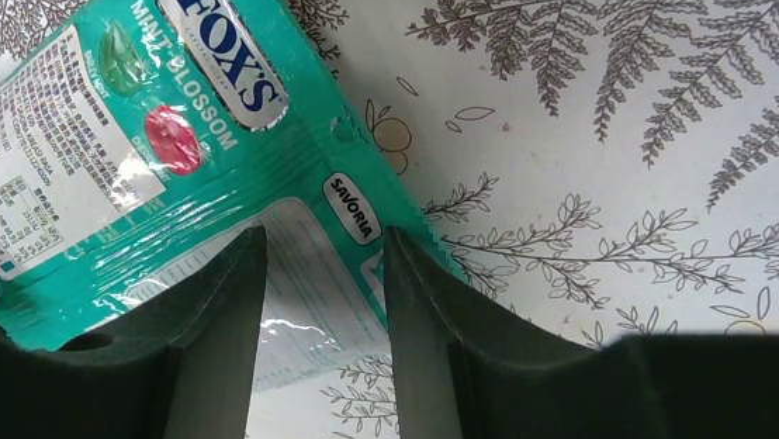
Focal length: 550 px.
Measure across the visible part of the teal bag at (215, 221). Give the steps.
Physical size ≈ 11.7 cm
Endpoints: (40, 48), (348, 351)
Apparent size = √((348 - 40)² + (351 - 48)²) = 432 px
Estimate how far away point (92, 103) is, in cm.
13.4
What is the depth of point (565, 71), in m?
0.128
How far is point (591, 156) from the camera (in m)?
0.134
